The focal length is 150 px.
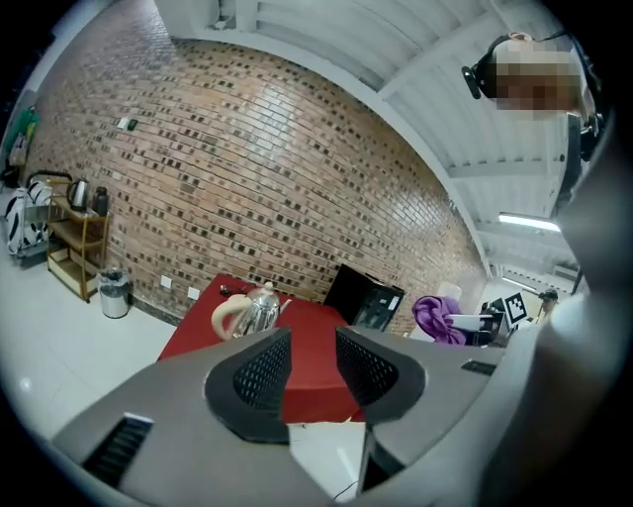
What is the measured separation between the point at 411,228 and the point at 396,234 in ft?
0.881

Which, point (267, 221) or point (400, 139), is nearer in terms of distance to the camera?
point (267, 221)

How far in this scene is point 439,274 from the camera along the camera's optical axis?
189.9cm

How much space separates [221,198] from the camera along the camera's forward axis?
883 mm

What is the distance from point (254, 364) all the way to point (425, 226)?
2075mm

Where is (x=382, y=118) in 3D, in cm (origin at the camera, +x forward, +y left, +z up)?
(109.3, -68.8, 127.3)

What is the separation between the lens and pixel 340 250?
1233mm

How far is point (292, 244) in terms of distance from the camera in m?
1.096

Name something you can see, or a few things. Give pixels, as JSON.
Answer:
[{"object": "kettle", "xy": [255, 311]}]

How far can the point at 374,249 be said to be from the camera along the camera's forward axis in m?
1.344

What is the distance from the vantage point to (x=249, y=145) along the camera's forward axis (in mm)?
858

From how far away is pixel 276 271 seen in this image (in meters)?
1.103

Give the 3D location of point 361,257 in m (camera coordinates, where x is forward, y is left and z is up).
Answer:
(1.319, -0.455, -0.086)

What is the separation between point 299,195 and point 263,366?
3.505 feet

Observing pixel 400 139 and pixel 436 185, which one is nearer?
pixel 400 139

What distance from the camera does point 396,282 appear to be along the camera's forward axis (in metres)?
1.554

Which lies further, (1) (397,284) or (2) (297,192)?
(1) (397,284)

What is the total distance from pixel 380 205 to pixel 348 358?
140.4 centimetres
